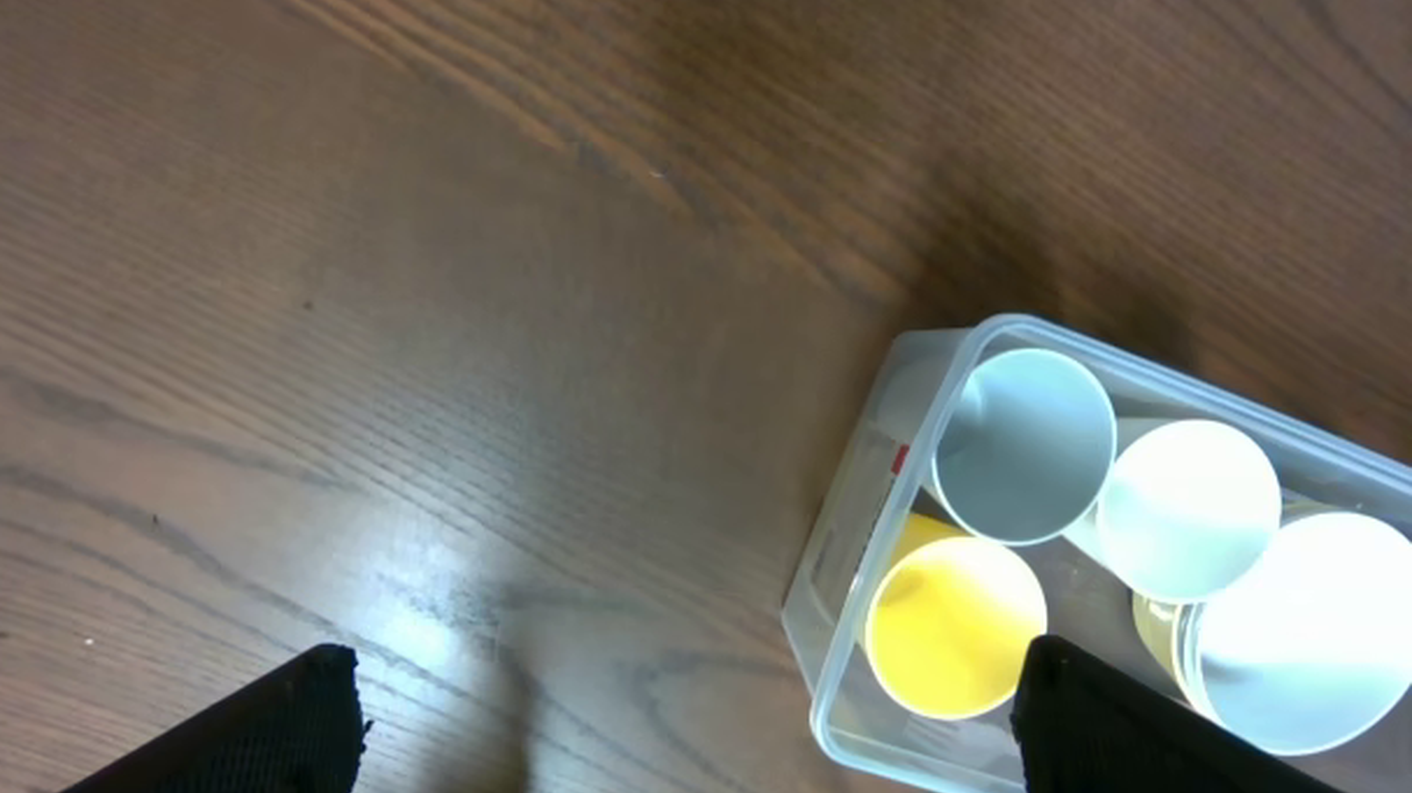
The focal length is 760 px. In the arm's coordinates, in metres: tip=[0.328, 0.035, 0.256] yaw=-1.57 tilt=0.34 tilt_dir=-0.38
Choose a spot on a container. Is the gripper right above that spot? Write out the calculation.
Container: pixel (1145, 389)
Spot straight below the gripper: (598, 405)
Gap right in the image: about 0.210 m
Gap up in the image: about 0.018 m
Image right, in the arm's axes = (cos(yaw), sin(yaw)) = (cos(-1.57), sin(-1.57)) = (0.001, -1.000)
Image up, in the arm's axes = (-sin(yaw), cos(yaw)) = (1.000, 0.001)
Move = gap right * image right + gap up * image up = 0.210 * (0.001, -1.000) + 0.018 * (1.000, 0.001) = (0.018, -0.210) m
New position = tip + move = (0.328, 0.035) + (0.018, -0.210) = (0.346, -0.175) m
Length of the move = sqrt(0.018^2 + (-0.210)^2) = 0.211 m
Lined up (within 0.02 m)? 0.211 >= 0.02, so no
